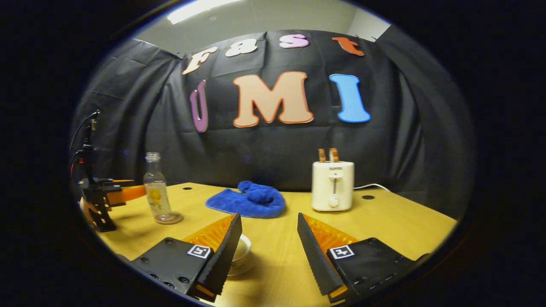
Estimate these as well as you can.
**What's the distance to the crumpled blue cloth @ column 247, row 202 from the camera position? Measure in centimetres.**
~48.3 cm.

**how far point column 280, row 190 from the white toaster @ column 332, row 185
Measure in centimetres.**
~37.4 cm.

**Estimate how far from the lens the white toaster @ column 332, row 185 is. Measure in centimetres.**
~39.4 cm.

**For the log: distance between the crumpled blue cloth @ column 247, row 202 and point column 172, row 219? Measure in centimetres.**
~28.2 cm.

